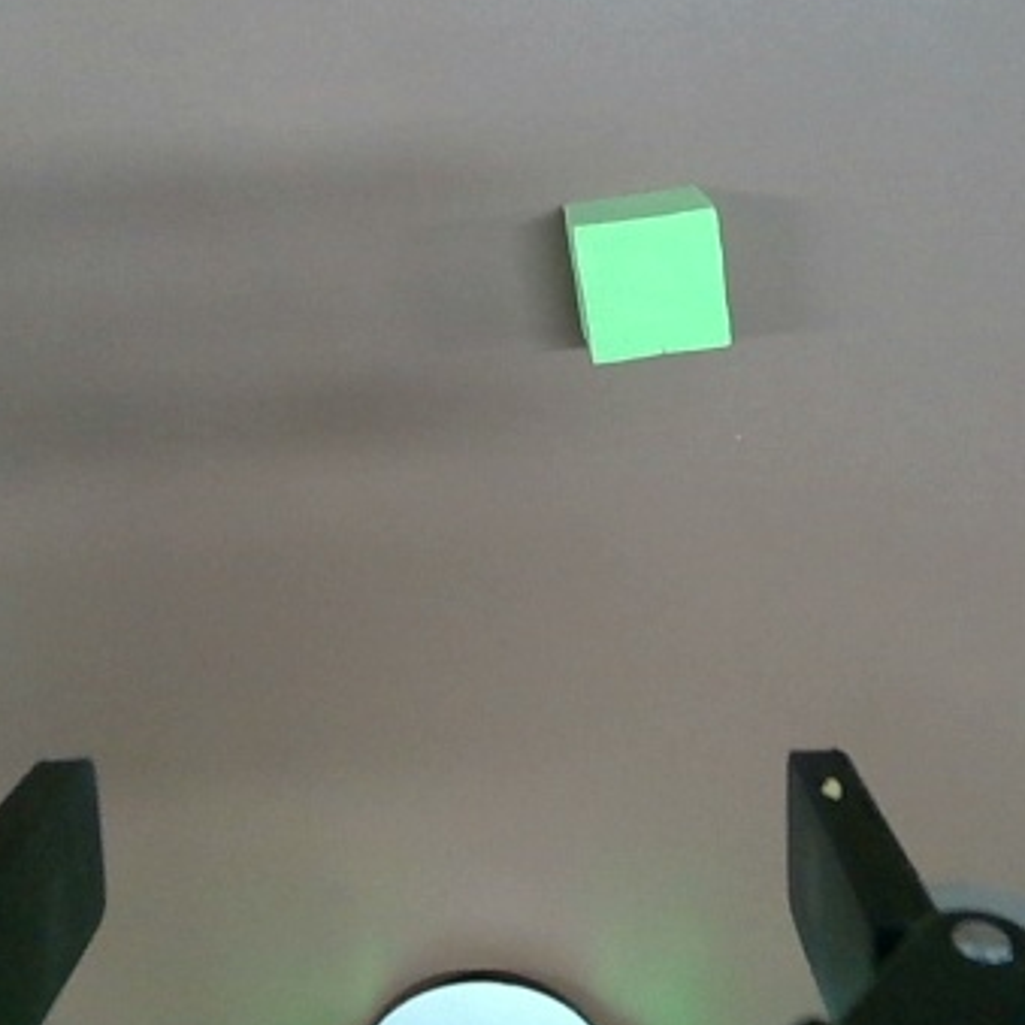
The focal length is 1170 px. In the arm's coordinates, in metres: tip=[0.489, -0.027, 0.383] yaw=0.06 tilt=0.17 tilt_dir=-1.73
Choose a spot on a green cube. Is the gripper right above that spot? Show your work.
Green cube: at (648, 261)
Going straight down, the gripper lands at: (523, 236)
Offset right in the image ≈ 0.053 m
Offset up in the image ≈ 0.000 m
Image right, in the arm's axes = (cos(yaw), sin(yaw)) = (cos(0.06), sin(0.06)) = (0.998, 0.060)
Image up, in the arm's axes = (-sin(yaw), cos(yaw)) = (-0.060, 0.998)
Move = offset right × image right + offset up × image up = 0.053 × (0.998, 0.060) + 0.000 × (-0.060, 0.998) = (0.053, 0.003) m
New position = tip + move = (0.489, -0.027) + (0.053, 0.003) = (0.542, -0.024) m
Distance to move = √(0.053² + 0.003²) = 0.053 m
Lined up (within 0.02 m)? 0.053 ≥ 0.02, so no
